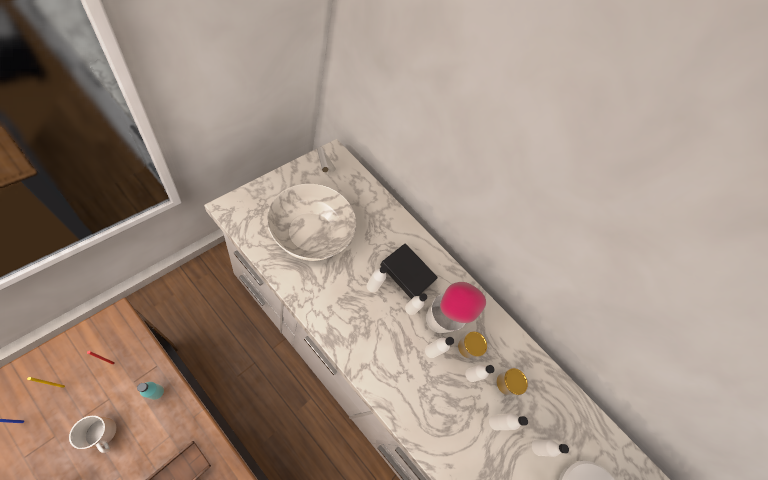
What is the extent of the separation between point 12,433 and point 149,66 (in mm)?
1404

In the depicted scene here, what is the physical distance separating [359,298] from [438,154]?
0.814 m

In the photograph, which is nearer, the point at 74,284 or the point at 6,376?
the point at 6,376

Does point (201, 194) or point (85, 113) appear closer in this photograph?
point (85, 113)

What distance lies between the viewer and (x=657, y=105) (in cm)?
106.4

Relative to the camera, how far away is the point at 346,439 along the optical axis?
2224mm

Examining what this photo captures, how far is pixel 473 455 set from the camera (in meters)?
1.516

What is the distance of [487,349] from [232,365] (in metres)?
1.568

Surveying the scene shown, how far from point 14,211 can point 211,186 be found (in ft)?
2.971

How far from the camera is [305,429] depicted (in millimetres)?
2193

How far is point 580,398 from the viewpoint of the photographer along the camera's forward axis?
1.768 meters

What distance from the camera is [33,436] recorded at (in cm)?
125.6

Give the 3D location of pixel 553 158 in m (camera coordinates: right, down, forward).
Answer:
(0.655, -0.315, 1.378)

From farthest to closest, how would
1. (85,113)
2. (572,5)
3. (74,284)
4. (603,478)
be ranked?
(74,284), (603,478), (85,113), (572,5)

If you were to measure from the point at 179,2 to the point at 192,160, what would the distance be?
2.623 ft

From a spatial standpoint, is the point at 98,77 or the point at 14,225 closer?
the point at 98,77

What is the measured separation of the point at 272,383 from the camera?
226.4cm

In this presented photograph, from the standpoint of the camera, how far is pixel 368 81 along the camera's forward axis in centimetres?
186.7

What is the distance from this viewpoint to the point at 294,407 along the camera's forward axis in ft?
7.326

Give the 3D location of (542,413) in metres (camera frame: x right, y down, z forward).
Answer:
(0.747, 0.818, 1.682)

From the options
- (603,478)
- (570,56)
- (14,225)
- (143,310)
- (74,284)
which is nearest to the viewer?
(570,56)

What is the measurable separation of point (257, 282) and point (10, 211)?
98.1 cm

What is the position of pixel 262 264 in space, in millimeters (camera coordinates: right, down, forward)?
(-568, 115, 1669)
